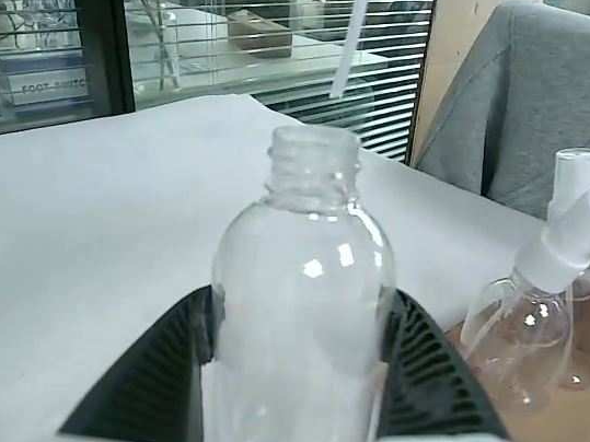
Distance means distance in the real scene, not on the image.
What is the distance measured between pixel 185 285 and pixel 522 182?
1.119 feet

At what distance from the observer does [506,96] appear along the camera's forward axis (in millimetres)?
488

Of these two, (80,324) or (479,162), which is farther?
(479,162)

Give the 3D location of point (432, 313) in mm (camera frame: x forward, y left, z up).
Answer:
(364, -103, -69)

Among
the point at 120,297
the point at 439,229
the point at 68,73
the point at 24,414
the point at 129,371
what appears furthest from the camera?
the point at 68,73

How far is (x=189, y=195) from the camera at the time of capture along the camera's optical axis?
491 mm

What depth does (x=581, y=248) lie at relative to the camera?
0.194 m

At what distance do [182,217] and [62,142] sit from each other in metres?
0.220

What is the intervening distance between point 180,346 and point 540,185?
0.454m

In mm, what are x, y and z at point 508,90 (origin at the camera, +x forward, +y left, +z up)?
(482, -208, 127)

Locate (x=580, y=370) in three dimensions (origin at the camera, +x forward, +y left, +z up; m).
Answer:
(0.315, -0.185, -0.097)

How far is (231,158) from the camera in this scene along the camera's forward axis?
575 mm

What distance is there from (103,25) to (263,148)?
292 mm

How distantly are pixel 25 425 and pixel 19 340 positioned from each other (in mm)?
68

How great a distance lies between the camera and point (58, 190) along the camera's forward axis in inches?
18.83

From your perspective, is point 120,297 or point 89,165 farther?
point 89,165

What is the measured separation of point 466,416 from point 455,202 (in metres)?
0.463

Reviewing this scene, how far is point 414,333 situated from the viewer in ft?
0.358

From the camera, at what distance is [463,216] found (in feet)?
1.633

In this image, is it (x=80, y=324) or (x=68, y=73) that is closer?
(x=80, y=324)

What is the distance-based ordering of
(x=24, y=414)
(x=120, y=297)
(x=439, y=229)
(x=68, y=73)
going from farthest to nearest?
1. (x=68, y=73)
2. (x=439, y=229)
3. (x=120, y=297)
4. (x=24, y=414)

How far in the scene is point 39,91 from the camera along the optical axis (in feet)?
2.304

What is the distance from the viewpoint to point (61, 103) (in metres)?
0.723
